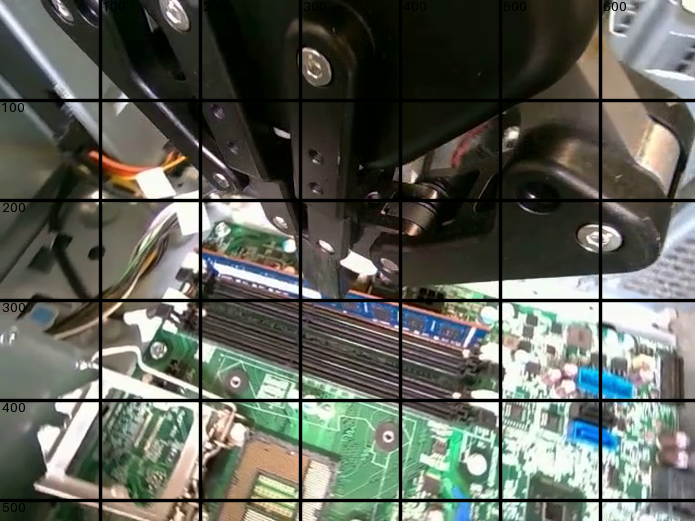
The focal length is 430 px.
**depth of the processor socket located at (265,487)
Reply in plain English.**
From where the picture was taken, the processor socket located at (265,487) is about 183 millimeters away.

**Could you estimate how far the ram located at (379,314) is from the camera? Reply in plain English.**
The depth of the ram located at (379,314) is 191 millimeters.

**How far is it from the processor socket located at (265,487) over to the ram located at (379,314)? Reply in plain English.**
The straight-line distance between the processor socket located at (265,487) and the ram located at (379,314) is 89 millimeters.

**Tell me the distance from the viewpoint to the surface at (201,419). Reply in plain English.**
From the lens, the surface at (201,419) is about 189 millimeters away.

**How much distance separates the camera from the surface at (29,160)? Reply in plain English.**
Measured from the camera, the surface at (29,160) is 245 millimeters away.

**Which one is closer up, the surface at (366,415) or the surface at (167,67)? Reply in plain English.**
The nearer to the camera, of the surface at (366,415) and the surface at (167,67), is the surface at (167,67).

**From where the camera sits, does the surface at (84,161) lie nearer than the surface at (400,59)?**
no

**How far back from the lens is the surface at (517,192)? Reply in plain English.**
The surface at (517,192) sits 70 millimeters from the camera.

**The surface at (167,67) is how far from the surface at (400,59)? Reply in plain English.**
Between the surface at (400,59) and the surface at (167,67), the distance is 59 millimeters.

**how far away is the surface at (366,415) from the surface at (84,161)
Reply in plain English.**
The surface at (366,415) lies at a distance from the surface at (84,161) of about 188 millimeters.

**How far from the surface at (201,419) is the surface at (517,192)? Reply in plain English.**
The segment joining the surface at (517,192) and the surface at (201,419) has a length of 172 millimeters.

